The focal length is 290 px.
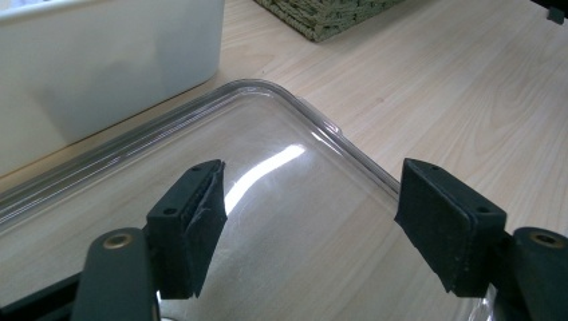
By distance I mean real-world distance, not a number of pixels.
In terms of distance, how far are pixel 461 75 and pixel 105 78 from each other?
0.953 ft

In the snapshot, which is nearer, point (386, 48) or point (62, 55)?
point (62, 55)

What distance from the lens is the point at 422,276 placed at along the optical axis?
0.15m

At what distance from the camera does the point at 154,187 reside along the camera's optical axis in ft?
0.50

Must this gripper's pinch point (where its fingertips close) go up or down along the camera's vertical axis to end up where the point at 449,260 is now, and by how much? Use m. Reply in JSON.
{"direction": "down", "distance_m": 0.018}

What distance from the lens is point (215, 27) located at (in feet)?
0.57

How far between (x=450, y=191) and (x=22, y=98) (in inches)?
6.37

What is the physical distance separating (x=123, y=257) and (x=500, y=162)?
0.25m

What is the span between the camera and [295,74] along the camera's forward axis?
229 mm

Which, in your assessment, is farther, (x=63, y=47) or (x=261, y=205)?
(x=261, y=205)

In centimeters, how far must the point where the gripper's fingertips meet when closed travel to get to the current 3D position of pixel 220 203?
3.6

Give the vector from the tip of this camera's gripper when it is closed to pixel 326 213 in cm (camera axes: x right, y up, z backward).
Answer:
(1.4, -2.2, -4.9)

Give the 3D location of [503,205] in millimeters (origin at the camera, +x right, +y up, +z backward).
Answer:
(146, -30, -193)

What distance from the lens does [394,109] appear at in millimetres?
227

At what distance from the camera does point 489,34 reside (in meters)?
0.34

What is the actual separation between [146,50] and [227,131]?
6.2 centimetres

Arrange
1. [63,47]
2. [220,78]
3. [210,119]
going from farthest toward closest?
[220,78] → [210,119] → [63,47]

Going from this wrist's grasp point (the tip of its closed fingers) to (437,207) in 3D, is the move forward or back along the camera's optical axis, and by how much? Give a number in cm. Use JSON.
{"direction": "back", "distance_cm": 3.5}

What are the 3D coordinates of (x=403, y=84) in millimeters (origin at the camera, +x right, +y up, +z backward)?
(102, 65, -247)

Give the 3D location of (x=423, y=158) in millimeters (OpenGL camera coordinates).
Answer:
(98, 1, -204)

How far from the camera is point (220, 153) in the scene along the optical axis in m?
0.17

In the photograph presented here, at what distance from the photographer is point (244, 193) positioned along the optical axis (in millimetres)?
160

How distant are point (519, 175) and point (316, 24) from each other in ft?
0.64

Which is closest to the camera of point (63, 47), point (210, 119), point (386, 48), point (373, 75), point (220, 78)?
point (63, 47)

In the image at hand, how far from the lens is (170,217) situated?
0.07 metres

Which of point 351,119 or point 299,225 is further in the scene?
point 351,119

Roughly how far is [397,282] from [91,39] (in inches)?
7.14
